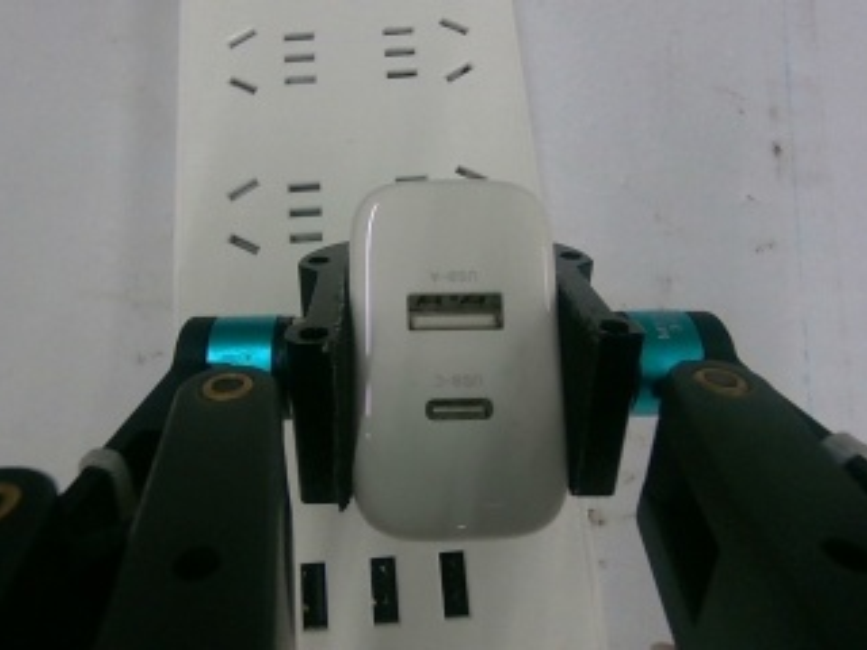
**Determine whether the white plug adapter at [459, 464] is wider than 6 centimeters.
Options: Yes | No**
No

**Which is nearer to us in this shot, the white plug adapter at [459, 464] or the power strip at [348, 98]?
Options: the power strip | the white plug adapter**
the white plug adapter

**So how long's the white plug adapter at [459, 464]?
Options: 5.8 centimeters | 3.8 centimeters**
5.8 centimeters

